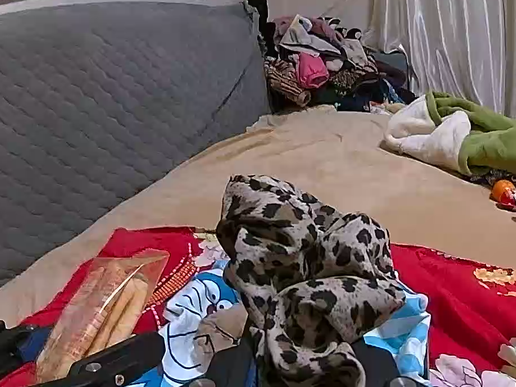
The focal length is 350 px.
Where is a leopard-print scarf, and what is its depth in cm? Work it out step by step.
Position in the image: (307, 287)
Endpoints: (244, 335), (393, 314)
Size in pixels = √((393 - 244)² + (335 - 314)²) = 150 px
Physical size ≈ 4.3 cm
Depth = focal length × physical size / size in pixels = 350 × 4.3 / 150 = 10.0 cm
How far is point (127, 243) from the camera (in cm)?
62.5
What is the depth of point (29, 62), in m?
0.56
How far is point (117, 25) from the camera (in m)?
0.81
